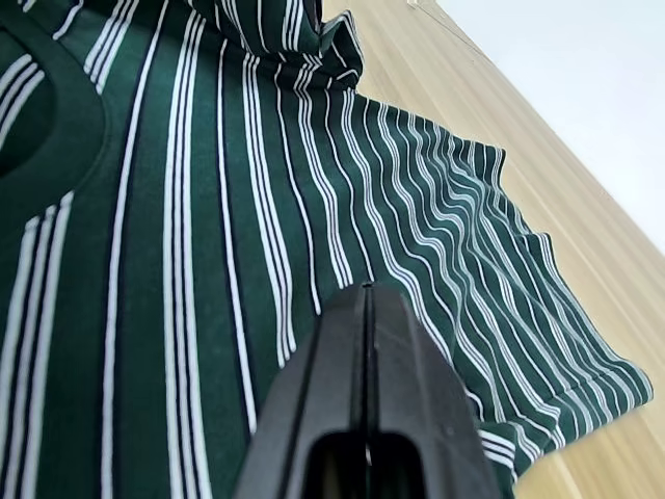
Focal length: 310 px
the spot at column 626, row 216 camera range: 56 cm
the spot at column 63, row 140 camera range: 12 cm
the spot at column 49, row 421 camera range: 9 cm
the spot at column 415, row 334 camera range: 7 cm
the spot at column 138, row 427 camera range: 10 cm
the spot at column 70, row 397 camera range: 9 cm
